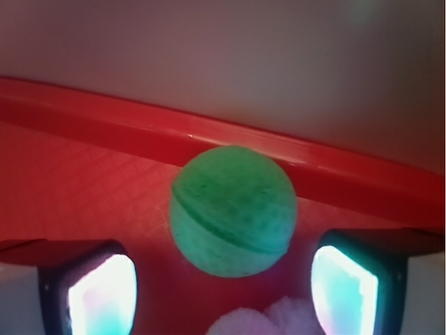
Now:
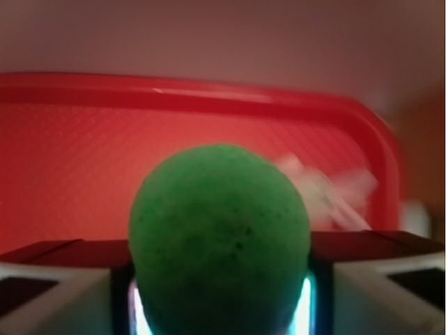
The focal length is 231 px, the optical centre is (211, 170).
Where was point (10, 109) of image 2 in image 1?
out of view
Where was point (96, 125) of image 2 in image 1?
[27, 162]
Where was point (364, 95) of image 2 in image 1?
out of view
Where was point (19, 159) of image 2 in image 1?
out of view
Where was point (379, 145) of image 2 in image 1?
out of view
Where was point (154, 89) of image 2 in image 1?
[115, 118]
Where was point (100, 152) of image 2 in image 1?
[22, 207]
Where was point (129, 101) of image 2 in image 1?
[78, 131]
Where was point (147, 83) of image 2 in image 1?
[107, 105]
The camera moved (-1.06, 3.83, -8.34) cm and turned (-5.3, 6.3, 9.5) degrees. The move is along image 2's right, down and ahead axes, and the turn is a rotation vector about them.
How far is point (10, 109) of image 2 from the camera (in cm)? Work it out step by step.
In image 1: out of view, so can't triangulate
Estimated depth ≈ 17.9 cm
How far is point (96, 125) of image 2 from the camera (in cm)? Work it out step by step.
In image 1: (27, 162)
Lens distortion: too large to triangulate
Estimated depth ≈ 18.0 cm
